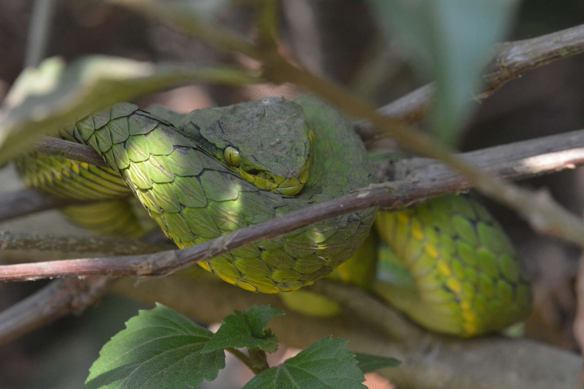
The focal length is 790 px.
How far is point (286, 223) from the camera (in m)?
0.14
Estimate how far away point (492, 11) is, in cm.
10.3
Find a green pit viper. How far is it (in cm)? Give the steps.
Location: (279, 182)
Opposite edges: (19, 158), (527, 284)
Size in pixels = √((527 - 19)² + (284 - 158)²) = 523 px
Physical size ≈ 12.5 cm
Distance = focal length × physical size / size in pixels = 790 × 12.5 / 523 = 18.9 cm
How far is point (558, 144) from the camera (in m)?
0.20
